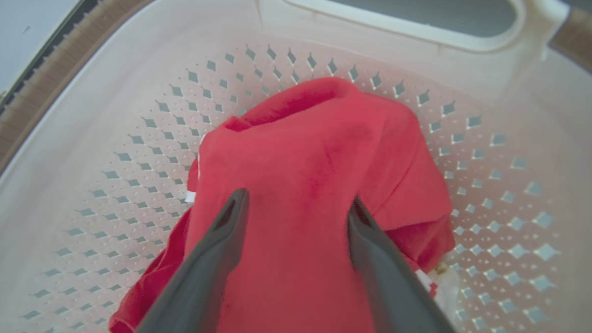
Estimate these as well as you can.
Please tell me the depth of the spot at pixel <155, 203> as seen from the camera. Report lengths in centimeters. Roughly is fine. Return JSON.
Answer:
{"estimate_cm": 16}
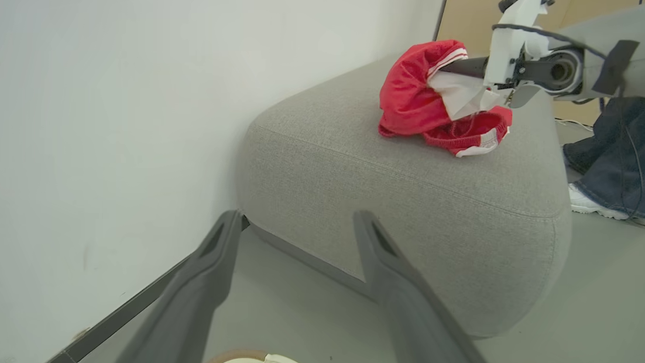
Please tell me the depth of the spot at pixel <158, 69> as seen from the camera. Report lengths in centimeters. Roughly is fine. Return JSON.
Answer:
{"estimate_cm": 38}
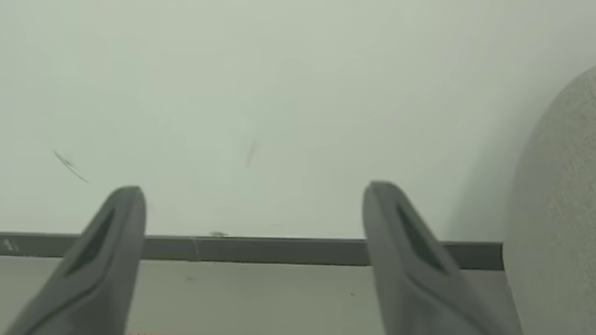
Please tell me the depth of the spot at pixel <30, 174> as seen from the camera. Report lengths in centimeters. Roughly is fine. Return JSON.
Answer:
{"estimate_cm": 69}
